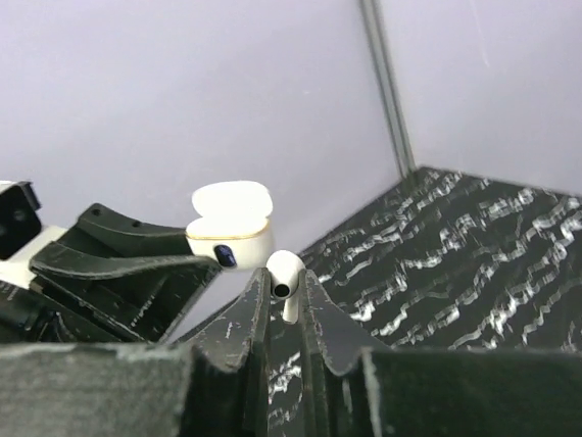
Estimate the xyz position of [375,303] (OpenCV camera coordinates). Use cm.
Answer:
(13.4, 13.6, 63.4)

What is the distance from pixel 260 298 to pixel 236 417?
48 mm

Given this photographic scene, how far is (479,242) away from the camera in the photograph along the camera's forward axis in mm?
669

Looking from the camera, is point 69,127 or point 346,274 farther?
point 346,274

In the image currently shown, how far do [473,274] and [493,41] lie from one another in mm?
379

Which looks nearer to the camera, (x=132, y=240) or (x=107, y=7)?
(x=132, y=240)

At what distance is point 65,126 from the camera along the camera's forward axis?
1.947ft

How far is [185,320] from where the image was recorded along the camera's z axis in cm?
75.3

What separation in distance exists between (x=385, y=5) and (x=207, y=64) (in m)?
0.376

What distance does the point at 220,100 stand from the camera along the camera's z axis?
0.706 metres

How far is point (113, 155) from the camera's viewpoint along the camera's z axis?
639 mm

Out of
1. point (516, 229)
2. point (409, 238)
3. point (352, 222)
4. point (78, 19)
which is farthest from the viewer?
point (352, 222)

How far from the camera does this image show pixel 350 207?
0.906m

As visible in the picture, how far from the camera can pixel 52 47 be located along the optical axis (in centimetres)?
56.0

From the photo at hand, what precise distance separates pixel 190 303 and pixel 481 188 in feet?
2.328

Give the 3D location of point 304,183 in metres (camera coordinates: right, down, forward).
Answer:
(0.029, -0.074, 0.847)

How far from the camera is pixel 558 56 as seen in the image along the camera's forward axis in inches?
23.16

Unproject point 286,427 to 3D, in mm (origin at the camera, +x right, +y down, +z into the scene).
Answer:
(-6, 269, 506)

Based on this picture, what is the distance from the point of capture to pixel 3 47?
533 mm

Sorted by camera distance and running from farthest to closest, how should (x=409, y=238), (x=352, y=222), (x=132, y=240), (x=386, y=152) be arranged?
1. (x=386, y=152)
2. (x=352, y=222)
3. (x=409, y=238)
4. (x=132, y=240)

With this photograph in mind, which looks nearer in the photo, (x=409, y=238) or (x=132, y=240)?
(x=132, y=240)

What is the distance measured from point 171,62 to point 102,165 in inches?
7.82

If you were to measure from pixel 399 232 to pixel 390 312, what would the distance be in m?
0.209
